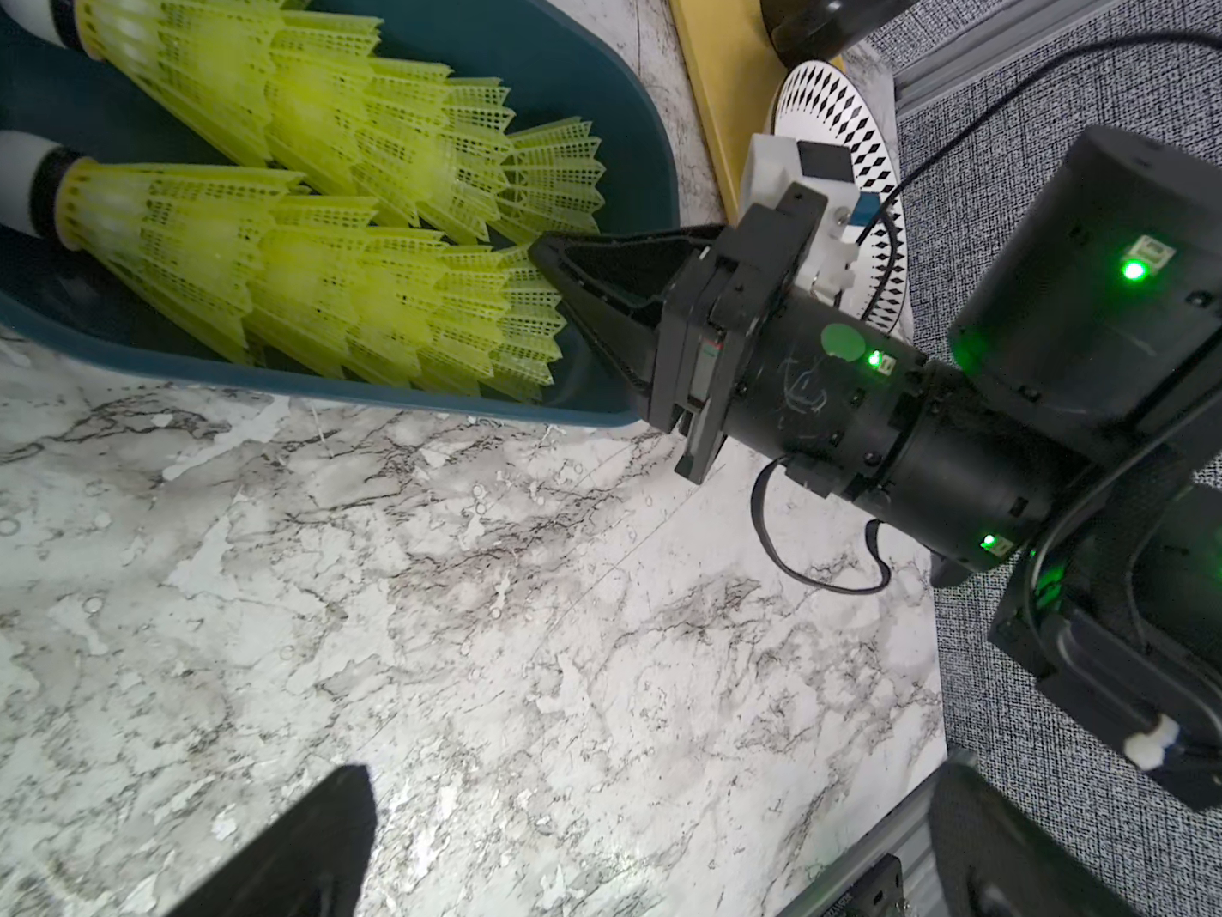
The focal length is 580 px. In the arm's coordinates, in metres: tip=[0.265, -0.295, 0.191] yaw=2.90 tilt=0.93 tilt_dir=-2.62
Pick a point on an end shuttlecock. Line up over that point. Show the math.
End shuttlecock: pixel (15, 163)
Spot straight below the gripper: (321, 646)
Offset right in the image ≈ -0.091 m
Offset up in the image ≈ 0.135 m
Image right, in the arm's axes = (cos(yaw), sin(yaw)) = (cos(2.90), sin(2.90)) = (-0.971, 0.239)
Image up, in the arm's axes = (-sin(yaw), cos(yaw)) = (-0.239, -0.971)
Move = offset right × image right + offset up × image up = -0.091 × (-0.971, 0.239) + 0.135 × (-0.239, -0.971) = (0.056, -0.153) m
Target = tip + move = (0.265, -0.295) + (0.056, -0.153) = (0.321, -0.448) m
Distance to move = √(0.056² + (-0.153)²) = 0.163 m
Lined up already (within 0.02 m)? 0.163 ≥ 0.02, so no
